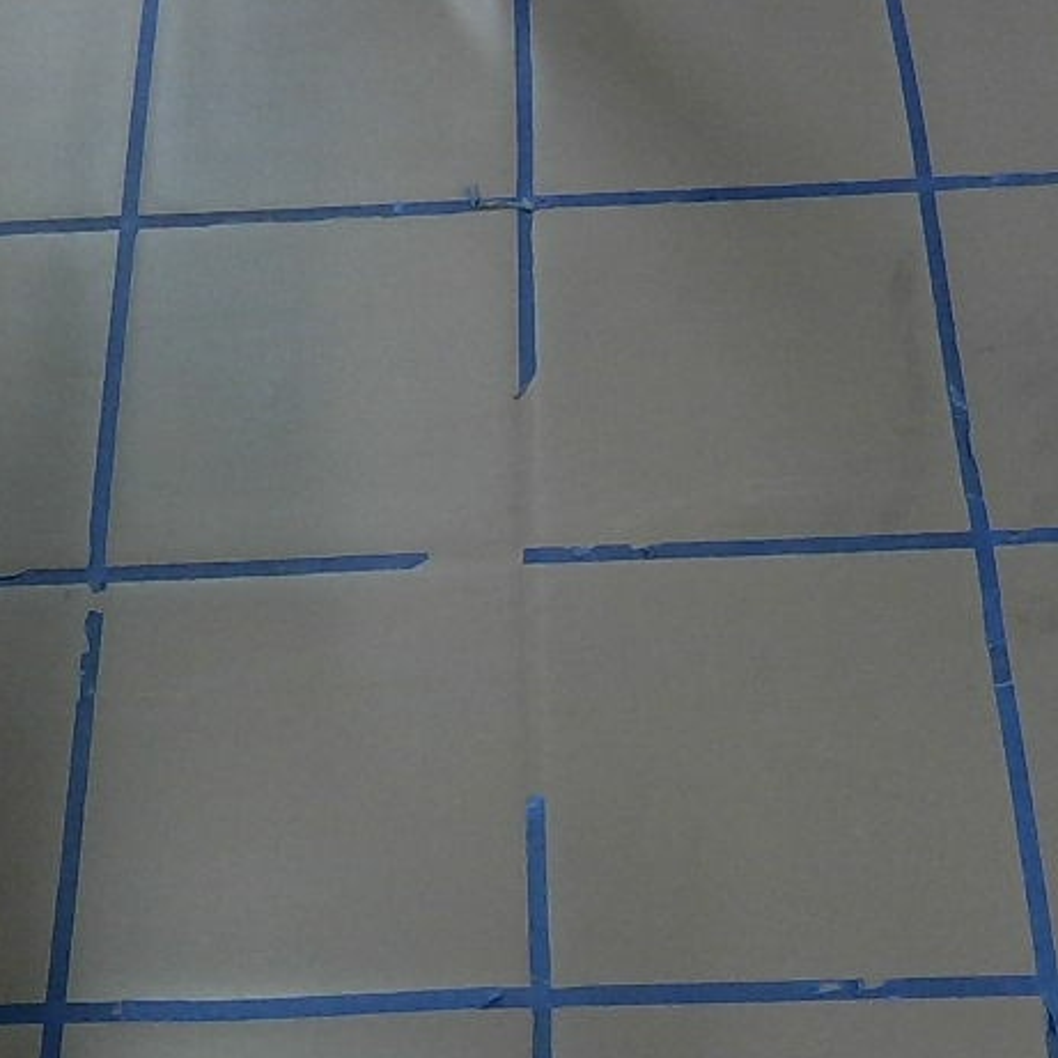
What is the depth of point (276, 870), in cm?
82.0
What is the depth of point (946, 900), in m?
0.796
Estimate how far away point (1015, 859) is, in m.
0.802
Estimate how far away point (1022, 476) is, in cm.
89.0
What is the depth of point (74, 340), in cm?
95.8
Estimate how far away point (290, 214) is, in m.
0.989
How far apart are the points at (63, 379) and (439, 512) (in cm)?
24.3
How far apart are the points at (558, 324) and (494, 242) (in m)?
0.073
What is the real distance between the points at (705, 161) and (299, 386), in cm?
28.8
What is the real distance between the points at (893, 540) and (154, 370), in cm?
43.8
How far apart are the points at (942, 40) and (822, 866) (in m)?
0.545
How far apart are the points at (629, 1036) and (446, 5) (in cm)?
66.5
